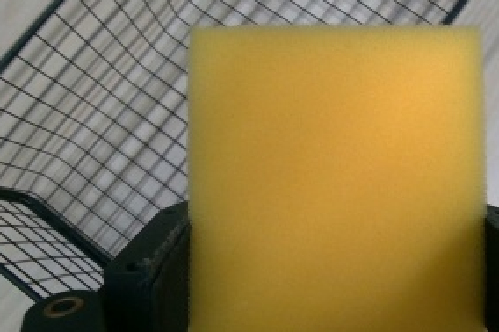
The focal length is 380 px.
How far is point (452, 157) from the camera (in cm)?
8.2
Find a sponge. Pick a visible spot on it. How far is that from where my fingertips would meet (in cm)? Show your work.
Where the fingertips would meet: pixel (329, 224), depth ≈ 11.4 cm
Sponge: pixel (334, 216), depth ≈ 8.2 cm
Forward = object depth - fingertip depth = 8.2 - 11.4 = -3.2 cm
Right of the fingertips ≈ -0.2 cm
Down from the fingertips ≈ -0.4 cm
Straight-line distance = √(forward² + right² + down²) = √((-3.2)² + (-0.2)² + (-0.4)²) = 3.2 cm
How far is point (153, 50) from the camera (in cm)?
24.4
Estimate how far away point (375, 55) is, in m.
0.081
